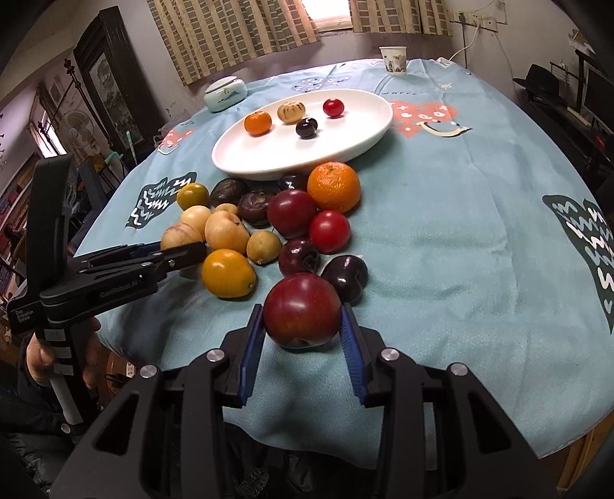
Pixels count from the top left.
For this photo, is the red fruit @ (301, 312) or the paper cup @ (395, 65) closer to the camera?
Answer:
the red fruit
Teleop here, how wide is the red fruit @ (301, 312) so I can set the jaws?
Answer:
3.8 centimeters
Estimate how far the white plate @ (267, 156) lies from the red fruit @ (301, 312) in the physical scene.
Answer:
25.1 centimeters
